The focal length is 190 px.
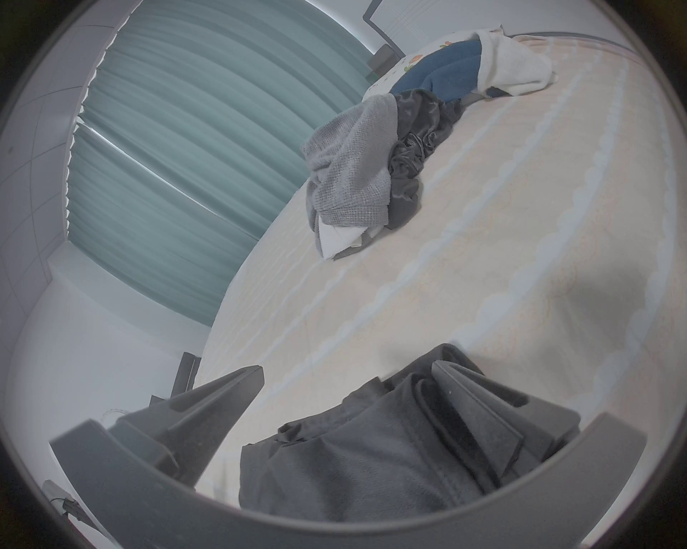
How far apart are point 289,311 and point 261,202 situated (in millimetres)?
1383

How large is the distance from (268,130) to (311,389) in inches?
59.89

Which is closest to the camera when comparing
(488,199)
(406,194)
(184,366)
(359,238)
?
(488,199)

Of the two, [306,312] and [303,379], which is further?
[306,312]

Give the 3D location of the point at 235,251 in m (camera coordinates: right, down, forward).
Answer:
(-1.017, -0.223, 1.595)

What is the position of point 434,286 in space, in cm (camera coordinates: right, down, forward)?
(7.2, 0.9, 13.6)

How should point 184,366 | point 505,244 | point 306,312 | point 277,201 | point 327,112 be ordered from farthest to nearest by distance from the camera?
point 184,366, point 277,201, point 327,112, point 306,312, point 505,244

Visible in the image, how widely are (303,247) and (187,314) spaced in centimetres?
255.6

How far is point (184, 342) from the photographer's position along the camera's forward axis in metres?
1.819

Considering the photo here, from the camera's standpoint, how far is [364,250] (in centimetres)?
22.9

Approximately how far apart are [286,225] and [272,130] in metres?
0.937

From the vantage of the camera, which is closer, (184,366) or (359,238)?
(359,238)

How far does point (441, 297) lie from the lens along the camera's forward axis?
0.417 feet

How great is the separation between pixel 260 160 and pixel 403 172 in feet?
4.595

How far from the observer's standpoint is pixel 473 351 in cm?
9.3

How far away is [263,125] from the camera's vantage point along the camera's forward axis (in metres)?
1.023

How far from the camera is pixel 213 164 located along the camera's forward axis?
3.619 feet

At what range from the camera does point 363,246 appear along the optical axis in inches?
9.02

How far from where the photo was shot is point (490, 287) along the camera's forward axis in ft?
0.336

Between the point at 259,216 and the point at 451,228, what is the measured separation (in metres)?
1.589

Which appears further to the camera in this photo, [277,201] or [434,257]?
[277,201]

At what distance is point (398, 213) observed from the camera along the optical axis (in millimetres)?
189

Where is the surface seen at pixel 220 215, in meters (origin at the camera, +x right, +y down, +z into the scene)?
(-1.044, -0.505, 1.361)
